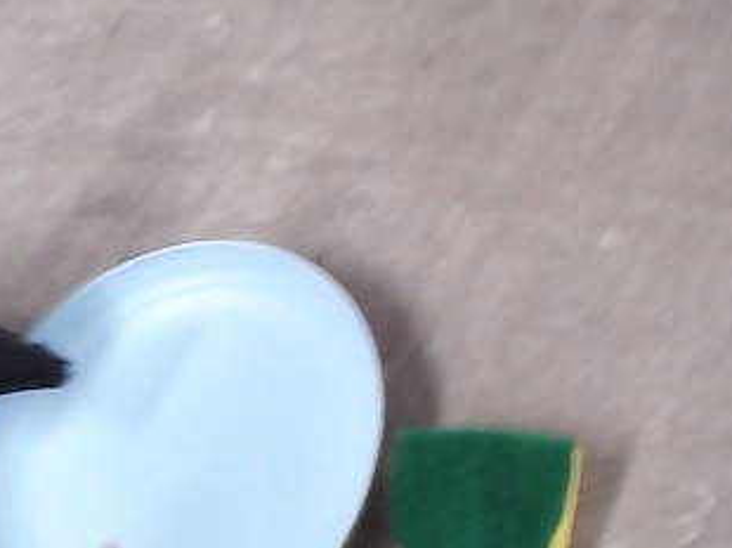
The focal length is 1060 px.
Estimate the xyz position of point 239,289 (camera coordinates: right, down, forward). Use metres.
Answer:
(-0.059, 0.007, 0.494)

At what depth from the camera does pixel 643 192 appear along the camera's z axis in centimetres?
45.2

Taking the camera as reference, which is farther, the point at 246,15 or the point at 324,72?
the point at 246,15

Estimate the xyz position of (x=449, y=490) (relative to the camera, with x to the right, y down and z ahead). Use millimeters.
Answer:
(30, 76, 369)

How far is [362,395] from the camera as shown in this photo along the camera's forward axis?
429 millimetres

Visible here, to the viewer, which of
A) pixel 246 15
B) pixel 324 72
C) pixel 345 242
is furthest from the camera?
pixel 246 15

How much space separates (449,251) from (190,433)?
0.14 m

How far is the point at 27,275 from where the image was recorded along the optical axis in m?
0.58

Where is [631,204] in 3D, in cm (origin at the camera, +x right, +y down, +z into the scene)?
(11.1, -2.9, 45.0)

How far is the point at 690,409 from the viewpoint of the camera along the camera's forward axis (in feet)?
1.27

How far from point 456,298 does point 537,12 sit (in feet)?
0.55

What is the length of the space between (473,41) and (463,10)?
0.99 inches

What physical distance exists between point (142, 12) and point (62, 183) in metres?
0.13

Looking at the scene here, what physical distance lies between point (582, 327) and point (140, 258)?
21.4 centimetres

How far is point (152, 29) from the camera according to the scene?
666 mm

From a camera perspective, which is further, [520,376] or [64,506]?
[64,506]

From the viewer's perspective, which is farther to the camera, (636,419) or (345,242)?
(345,242)

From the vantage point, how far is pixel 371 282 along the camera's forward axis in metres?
0.48

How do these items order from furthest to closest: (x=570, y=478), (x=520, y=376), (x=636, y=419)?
(x=520, y=376) → (x=636, y=419) → (x=570, y=478)

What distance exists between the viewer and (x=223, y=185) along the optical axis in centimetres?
55.8

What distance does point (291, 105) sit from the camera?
574 mm

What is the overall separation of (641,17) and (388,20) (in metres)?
0.14

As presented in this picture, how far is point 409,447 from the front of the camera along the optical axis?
384 mm
